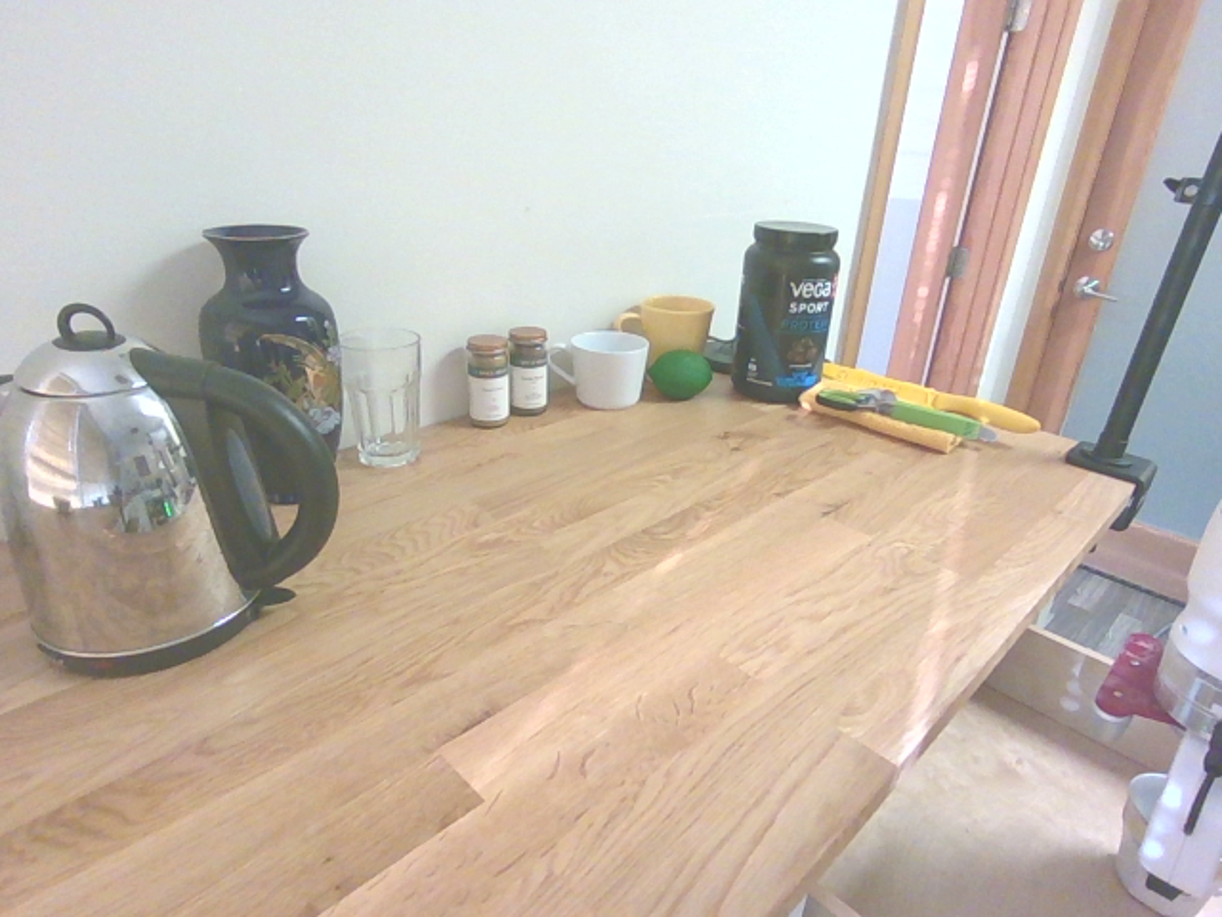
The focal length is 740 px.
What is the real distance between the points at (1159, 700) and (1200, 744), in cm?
3.2
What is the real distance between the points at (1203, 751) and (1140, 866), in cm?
8.3
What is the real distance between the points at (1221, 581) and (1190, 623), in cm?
4.5
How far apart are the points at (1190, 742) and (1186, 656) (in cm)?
5.7
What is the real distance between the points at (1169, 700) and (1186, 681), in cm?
2.3
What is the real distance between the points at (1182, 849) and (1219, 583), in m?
0.16
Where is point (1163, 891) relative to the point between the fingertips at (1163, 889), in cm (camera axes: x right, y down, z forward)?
-0.6, -0.4, -0.8
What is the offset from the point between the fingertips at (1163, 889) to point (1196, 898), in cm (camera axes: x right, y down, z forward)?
-6.8, -6.2, -11.6
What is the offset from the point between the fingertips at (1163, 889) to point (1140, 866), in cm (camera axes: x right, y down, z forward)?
-8.7, -7.1, -9.7
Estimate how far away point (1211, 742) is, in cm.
45.5
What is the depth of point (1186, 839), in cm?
43.7
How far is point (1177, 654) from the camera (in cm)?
48.1
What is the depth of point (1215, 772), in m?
0.43
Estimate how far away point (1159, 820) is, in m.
0.45
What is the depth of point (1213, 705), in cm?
45.6
